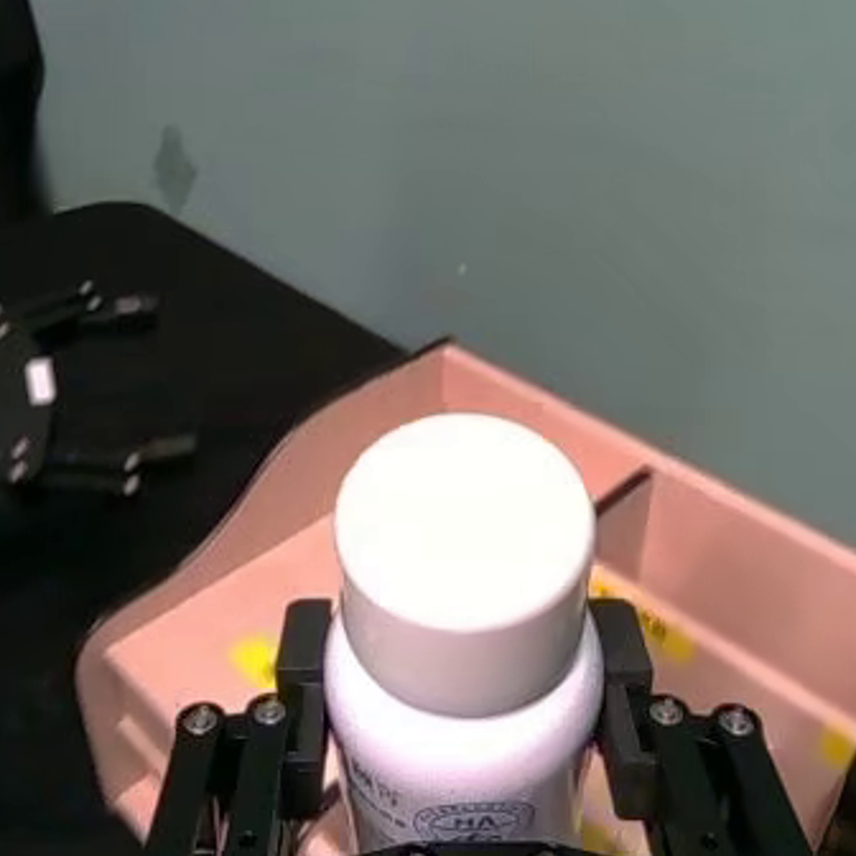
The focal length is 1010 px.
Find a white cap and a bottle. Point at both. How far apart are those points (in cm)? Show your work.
White cap: pixel (462, 513), depth ≈ 12.8 cm
Bottle: pixel (462, 658), depth ≈ 11.9 cm
Offset in the image plane ≈ 1.6 cm
Depth offset = 12.8 - 11.9 = 0.9 cm
Total distance = sqrt(offset in the image plane^2 + depth offset^2) = sqrt(1.6^2 + 0.9^2) = 1.8 cm
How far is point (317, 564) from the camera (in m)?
0.392
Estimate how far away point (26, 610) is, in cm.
47.9
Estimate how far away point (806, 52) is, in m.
0.426
